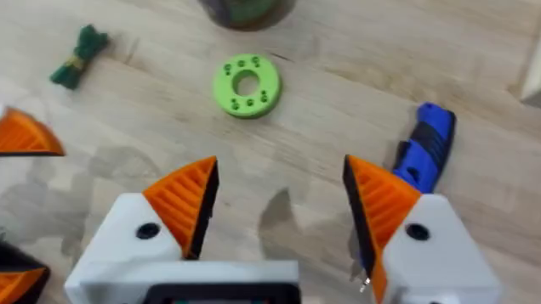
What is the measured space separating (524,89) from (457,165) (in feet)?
0.417

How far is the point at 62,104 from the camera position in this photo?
1.511 feet

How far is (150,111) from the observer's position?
0.438 m

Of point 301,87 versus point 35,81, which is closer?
point 301,87

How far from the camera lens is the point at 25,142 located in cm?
25.7

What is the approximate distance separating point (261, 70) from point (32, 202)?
1.193 feet

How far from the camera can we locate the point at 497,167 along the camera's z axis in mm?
362

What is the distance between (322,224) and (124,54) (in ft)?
1.231

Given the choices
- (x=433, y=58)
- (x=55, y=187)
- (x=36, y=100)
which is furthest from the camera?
(x=36, y=100)

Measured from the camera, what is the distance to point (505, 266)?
1.118ft

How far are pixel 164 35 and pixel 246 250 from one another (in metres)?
0.331

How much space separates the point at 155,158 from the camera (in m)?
0.423

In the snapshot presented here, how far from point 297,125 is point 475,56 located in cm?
24.4

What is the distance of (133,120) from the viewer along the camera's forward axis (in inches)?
17.31

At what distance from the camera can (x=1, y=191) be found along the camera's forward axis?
0.445 m

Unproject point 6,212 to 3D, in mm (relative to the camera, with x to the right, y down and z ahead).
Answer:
(-365, 84, 437)

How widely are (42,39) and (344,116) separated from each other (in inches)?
18.87

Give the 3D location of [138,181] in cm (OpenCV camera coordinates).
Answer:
(-17.7, 3.9, 42.0)

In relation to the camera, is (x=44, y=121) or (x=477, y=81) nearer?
(x=477, y=81)

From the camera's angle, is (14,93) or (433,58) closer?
(433,58)

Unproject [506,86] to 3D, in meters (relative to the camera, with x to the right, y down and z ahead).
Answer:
(0.292, -0.082, 0.380)

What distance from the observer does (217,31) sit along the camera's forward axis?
0.451 m

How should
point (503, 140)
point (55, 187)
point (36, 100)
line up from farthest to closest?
point (36, 100) > point (55, 187) > point (503, 140)
